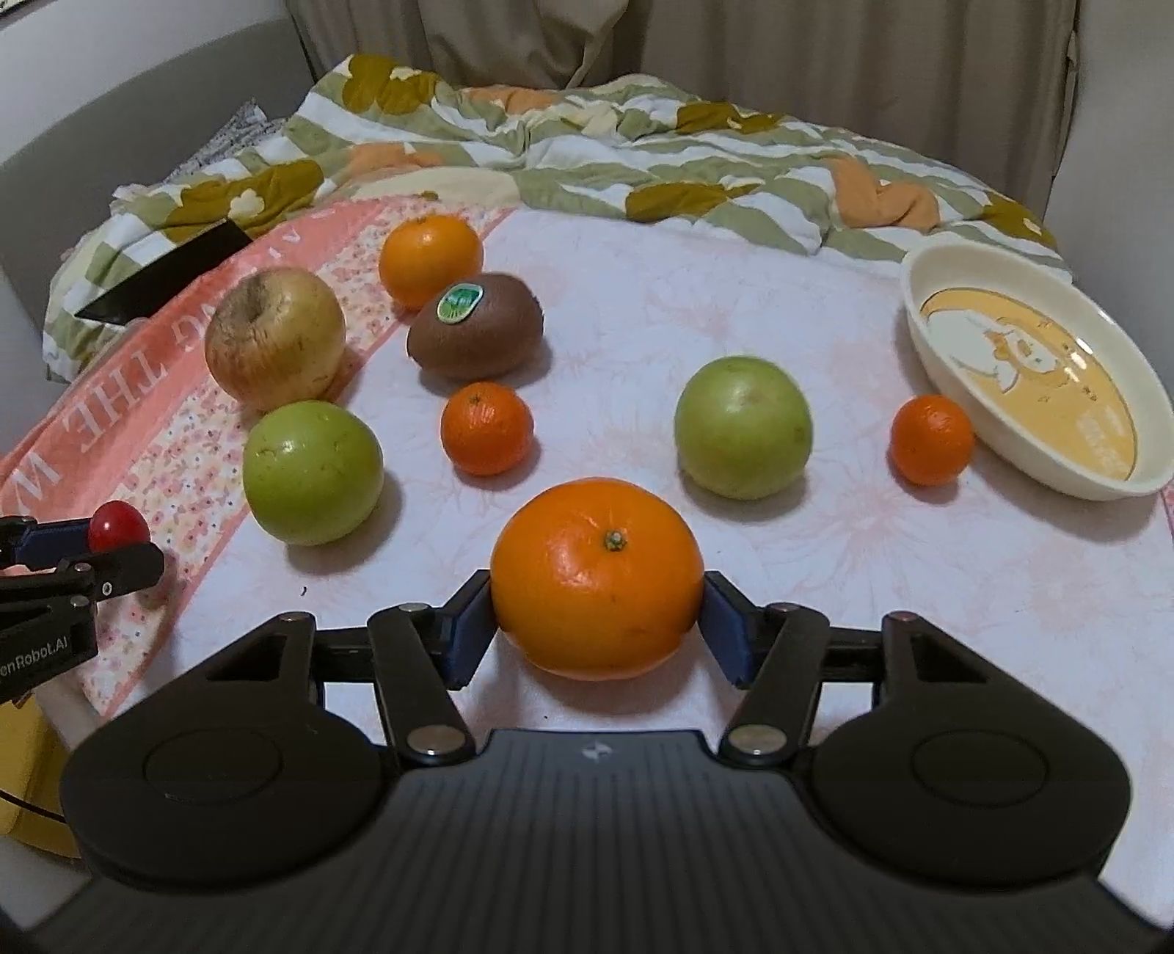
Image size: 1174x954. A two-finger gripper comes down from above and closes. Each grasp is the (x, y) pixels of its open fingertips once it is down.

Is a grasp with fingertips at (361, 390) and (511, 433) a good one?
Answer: No

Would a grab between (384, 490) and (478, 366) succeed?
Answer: No

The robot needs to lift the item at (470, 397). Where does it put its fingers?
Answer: [[428, 441], [557, 445]]

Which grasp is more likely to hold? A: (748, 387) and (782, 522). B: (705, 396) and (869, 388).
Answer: A

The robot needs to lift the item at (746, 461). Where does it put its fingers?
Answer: [[647, 423], [831, 472]]

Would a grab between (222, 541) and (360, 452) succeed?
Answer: No

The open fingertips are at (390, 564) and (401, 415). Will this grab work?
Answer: No

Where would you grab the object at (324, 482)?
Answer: [[241, 520], [414, 459]]

